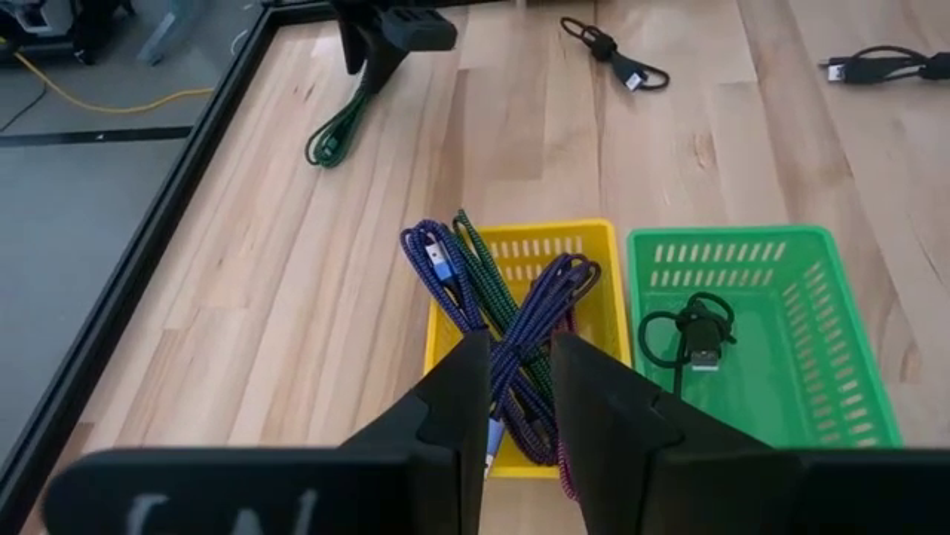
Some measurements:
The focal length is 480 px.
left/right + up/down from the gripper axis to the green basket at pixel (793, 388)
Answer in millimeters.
right by 177 mm and down by 107 mm
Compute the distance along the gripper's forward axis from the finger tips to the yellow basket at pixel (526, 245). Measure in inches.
8.2 in
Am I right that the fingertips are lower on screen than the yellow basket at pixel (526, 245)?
yes
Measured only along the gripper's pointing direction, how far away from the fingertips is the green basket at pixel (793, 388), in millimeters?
148 mm
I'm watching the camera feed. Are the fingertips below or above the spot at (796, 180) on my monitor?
below
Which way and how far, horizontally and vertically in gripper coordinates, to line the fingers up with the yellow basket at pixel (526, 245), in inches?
right by 0.8 in and down by 1.4 in
